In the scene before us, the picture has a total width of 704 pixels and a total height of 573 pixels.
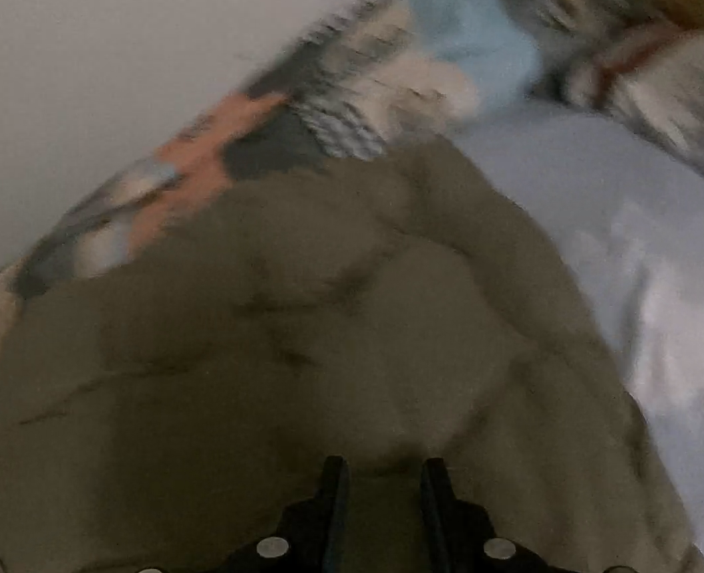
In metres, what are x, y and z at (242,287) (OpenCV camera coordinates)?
(-0.042, 0.000, 0.154)

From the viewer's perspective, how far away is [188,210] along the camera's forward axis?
46.2 centimetres

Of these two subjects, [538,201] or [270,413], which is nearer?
[270,413]

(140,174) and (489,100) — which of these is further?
(140,174)

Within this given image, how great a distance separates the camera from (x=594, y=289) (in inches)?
9.75

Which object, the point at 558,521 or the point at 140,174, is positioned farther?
the point at 140,174

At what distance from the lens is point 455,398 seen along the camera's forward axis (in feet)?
0.378

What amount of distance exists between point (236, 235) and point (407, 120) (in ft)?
1.159

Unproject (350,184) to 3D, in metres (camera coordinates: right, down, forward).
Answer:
(-0.001, -0.044, 0.175)

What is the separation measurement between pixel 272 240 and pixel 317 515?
0.110 m

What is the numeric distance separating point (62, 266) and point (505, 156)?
0.594m

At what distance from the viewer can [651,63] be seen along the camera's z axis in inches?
15.60

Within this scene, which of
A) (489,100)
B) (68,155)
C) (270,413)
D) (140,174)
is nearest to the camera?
(270,413)

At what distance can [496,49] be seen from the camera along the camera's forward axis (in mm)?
425

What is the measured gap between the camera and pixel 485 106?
0.472 metres

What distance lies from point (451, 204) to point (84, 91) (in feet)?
3.161

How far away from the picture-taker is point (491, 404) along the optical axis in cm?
11.3

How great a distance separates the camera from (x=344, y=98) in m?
0.470

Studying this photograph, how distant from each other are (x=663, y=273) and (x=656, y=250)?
0.028m

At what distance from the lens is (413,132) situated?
464 millimetres

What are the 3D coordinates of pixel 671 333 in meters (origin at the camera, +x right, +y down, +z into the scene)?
(0.197, 0.020, 0.198)

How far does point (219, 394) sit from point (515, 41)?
0.517 m

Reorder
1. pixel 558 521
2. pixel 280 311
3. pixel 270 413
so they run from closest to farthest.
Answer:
pixel 558 521 < pixel 270 413 < pixel 280 311
